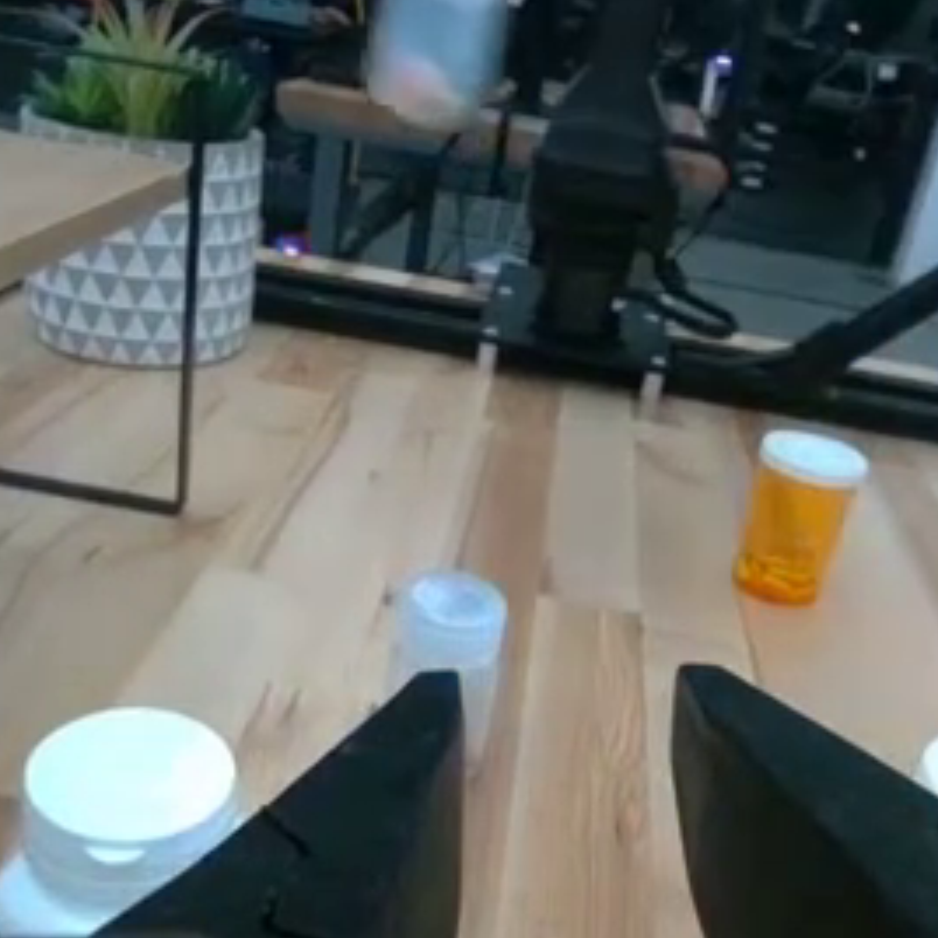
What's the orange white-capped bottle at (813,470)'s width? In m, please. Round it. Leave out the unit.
0.04
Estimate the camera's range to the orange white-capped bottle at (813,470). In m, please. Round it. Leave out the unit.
0.47
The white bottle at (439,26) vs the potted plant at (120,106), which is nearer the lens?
white bottle
